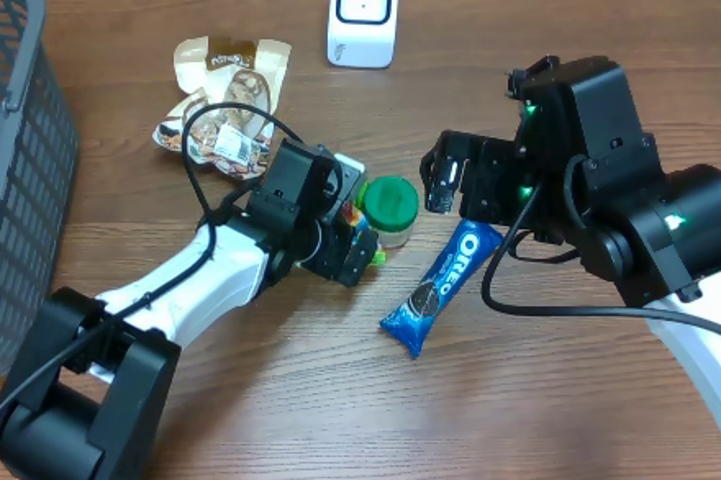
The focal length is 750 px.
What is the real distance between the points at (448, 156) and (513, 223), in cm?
7.6
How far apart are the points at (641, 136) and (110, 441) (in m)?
0.380
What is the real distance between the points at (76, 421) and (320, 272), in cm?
39.3
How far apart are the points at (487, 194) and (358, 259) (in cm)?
25.5
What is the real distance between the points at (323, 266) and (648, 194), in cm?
42.5
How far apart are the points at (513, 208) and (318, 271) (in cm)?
29.1
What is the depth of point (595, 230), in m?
0.442
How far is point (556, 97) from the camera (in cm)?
47.5
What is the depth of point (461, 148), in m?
0.598
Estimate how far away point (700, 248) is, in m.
0.417
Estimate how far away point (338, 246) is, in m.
0.811
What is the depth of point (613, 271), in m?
0.434
